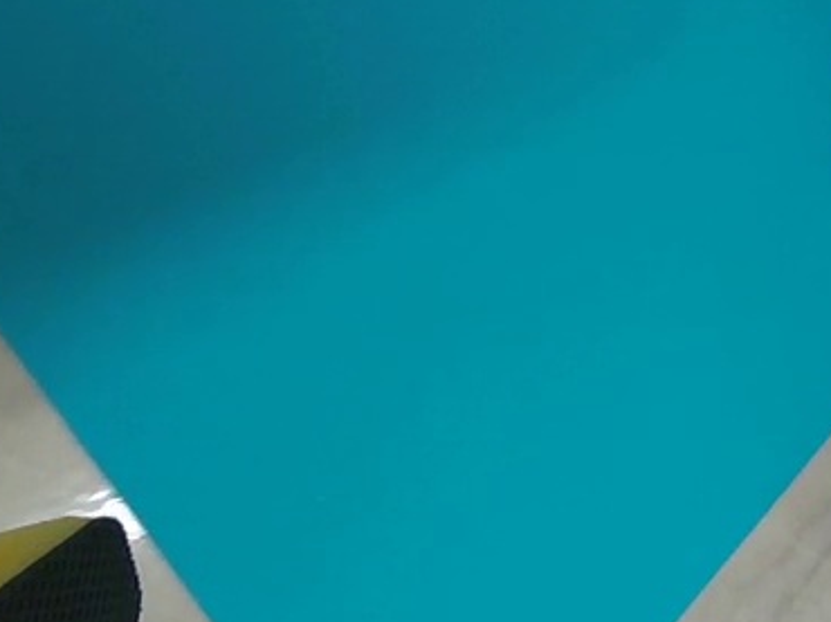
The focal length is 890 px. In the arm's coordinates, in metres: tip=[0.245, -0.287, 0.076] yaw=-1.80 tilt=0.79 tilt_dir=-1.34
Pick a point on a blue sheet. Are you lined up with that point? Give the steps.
Blue sheet: pixel (378, 140)
Spot straight below the gripper: (281, 420)
Gap right in the image: about 0.018 m
Gap up in the image: about 0.042 m
Image right, in the arm's axes = (cos(yaw), sin(yaw)) = (cos(-1.80), sin(-1.80)) = (-0.227, -0.974)
Image up, in the arm's axes = (-sin(yaw), cos(yaw)) = (0.974, -0.227)
Move = gap right * image right + gap up * image up = 0.018 * (-0.227, -0.974) + 0.042 * (0.974, -0.227) = (0.037, -0.027) m
Target = tip + move = (0.245, -0.287) + (0.037, -0.027) = (0.282, -0.314) m
Distance to move = sqrt(0.037^2 + (-0.027)^2) = 0.046 m
Lined up (within 0.02 m)? 0.046 >= 0.02, so no
